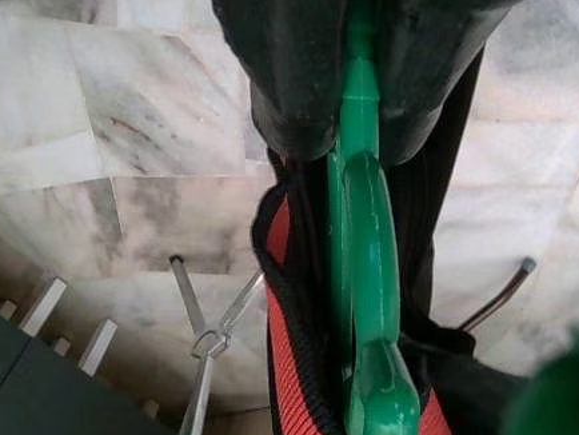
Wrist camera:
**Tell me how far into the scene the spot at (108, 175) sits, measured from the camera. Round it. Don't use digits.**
one hundred eleven centimetres

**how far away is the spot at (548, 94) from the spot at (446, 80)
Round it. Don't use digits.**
eighty-five centimetres

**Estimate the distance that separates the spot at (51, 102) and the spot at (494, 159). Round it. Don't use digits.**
eighty-two centimetres

